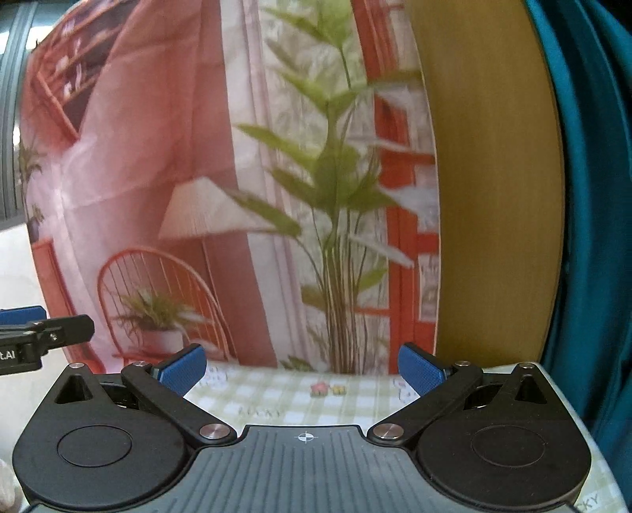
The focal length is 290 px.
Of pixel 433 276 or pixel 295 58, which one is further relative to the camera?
pixel 433 276

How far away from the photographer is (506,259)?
1.726 feet

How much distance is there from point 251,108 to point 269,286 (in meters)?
0.383

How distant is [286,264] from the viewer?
2.048 feet

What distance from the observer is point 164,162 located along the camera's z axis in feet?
1.874

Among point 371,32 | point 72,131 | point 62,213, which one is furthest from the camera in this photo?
point 62,213

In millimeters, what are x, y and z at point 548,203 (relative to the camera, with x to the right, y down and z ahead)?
(529, -154, 454)

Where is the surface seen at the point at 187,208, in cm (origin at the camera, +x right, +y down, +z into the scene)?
(-25.2, -14.8, 60.4)

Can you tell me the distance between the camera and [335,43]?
0.438 meters

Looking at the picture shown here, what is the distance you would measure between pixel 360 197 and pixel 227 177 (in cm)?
26.9

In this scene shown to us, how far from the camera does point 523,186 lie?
46.5 cm

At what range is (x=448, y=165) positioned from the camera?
1.627 ft

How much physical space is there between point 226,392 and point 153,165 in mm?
546

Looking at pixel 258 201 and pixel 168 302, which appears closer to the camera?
pixel 258 201

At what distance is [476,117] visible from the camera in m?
0.446

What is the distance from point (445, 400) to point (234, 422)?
1.819 ft

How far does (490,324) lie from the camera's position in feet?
1.903

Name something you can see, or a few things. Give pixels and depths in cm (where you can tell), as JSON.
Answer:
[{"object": "tabletop", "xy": [300, 399], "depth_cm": 59.2}, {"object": "mustard-yellow panel", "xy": [493, 177], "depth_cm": 48.1}, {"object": "teal curtain", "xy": [592, 197]}, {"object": "printed fabric backdrop", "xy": [157, 158], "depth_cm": 57.0}]
